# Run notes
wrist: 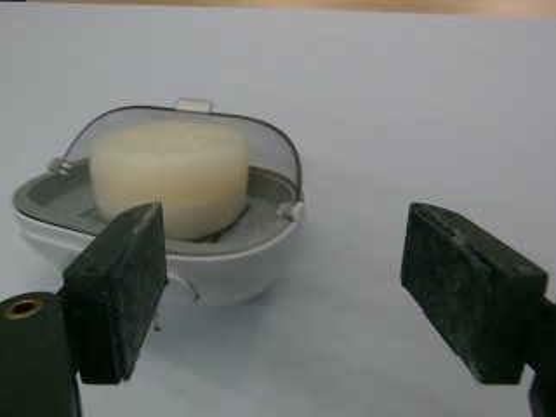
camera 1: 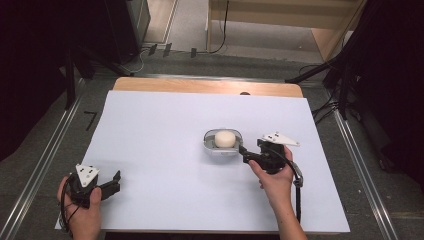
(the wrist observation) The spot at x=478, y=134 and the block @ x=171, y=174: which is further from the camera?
The spot at x=478, y=134.

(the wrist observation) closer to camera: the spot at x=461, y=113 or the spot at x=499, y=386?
The spot at x=499, y=386.

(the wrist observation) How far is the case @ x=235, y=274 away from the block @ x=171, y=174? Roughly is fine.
About 4 cm.

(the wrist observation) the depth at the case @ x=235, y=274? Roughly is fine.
About 14 cm.

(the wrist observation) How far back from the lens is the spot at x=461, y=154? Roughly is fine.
About 22 cm.

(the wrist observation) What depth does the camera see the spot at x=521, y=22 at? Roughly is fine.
About 28 cm.

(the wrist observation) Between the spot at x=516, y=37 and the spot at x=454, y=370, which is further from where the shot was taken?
The spot at x=516, y=37.

